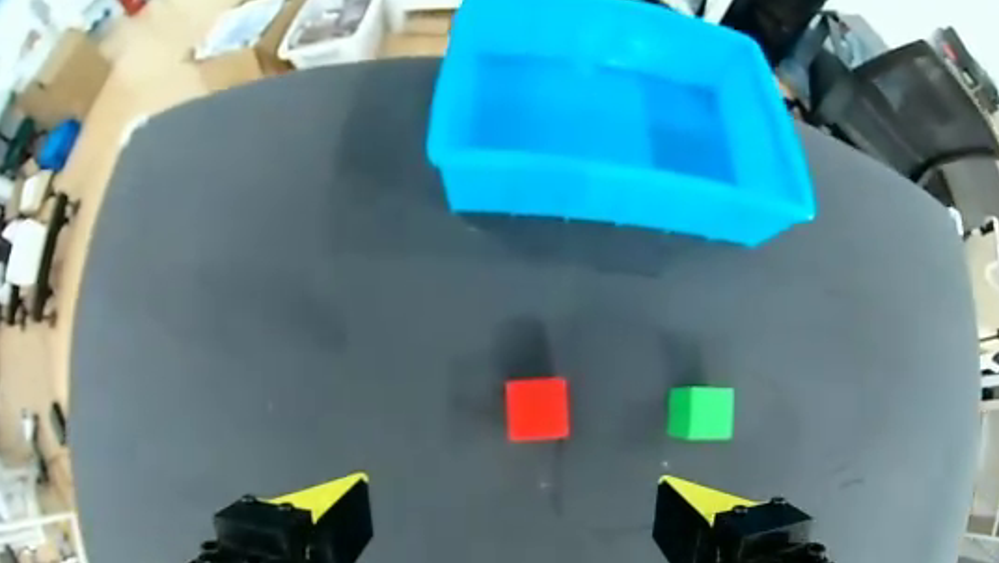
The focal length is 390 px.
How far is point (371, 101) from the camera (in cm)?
25.2
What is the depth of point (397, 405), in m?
0.220
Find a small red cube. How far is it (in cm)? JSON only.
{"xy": [539, 403], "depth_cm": 19.8}
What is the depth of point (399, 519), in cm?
21.1
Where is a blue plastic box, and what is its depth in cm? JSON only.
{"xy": [584, 105], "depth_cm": 25.7}
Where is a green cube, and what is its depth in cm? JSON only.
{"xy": [701, 412], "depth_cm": 20.2}
